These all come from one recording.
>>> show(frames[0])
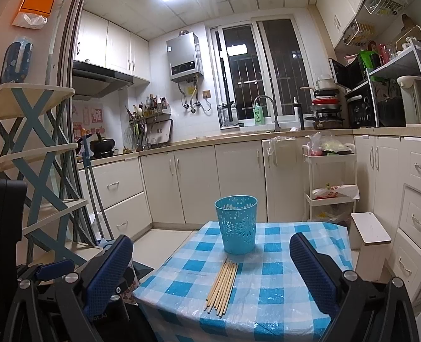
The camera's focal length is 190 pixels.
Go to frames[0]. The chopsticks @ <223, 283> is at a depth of 42.8 cm.
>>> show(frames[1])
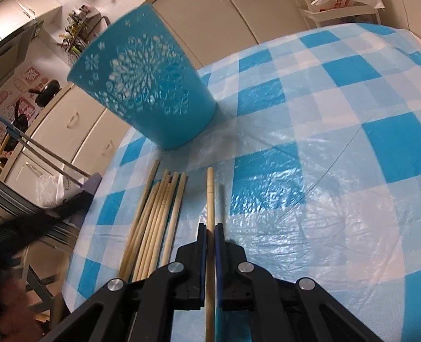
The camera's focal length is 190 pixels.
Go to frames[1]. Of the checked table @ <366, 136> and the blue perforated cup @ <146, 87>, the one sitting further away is the blue perforated cup.
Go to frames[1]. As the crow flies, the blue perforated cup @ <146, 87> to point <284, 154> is 14.1 cm.
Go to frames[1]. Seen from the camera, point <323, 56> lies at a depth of 18.5 cm.
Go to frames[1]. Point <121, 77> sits 15.4 cm from the camera.
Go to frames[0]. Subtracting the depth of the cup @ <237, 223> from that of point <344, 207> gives 61.8 cm.
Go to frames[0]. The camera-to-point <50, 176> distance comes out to 53.4 cm.
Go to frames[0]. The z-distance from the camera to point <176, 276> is 47.5 cm.
